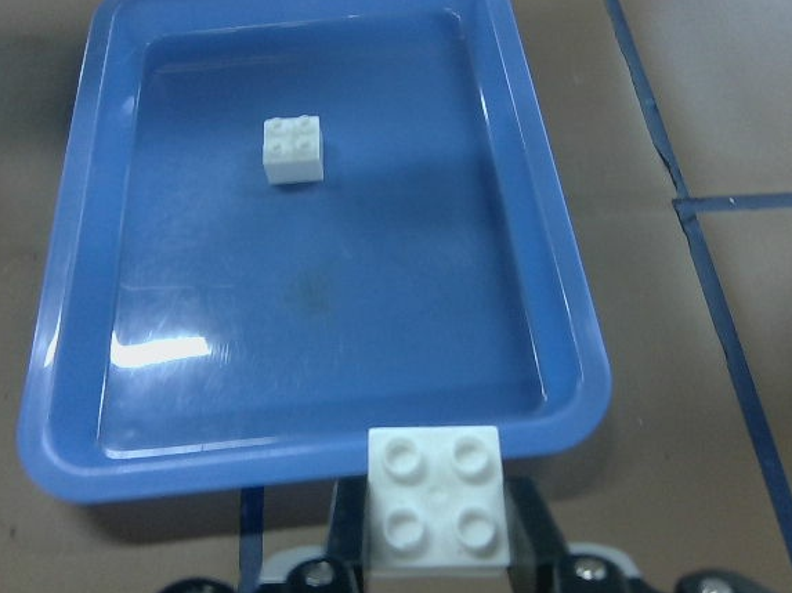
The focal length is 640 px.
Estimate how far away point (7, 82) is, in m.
0.43
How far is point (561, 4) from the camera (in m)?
0.45
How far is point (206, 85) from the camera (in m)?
0.42
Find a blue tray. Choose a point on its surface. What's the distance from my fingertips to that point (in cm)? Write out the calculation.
Where the fingertips would meet: at (435, 517), depth ≈ 16.0 cm
Blue tray: at (234, 321), depth ≈ 33.6 cm
Forward = object depth - fingertip depth = 33.6 - 16.0 = 17.6 cm
Right of the fingertips ≈ -9.2 cm
Down from the fingertips ≈ -3.9 cm
Total distance = √(forward² + right² + down²) = √(17.6² + (-9.2)² + (-3.9)²) = 20.2 cm
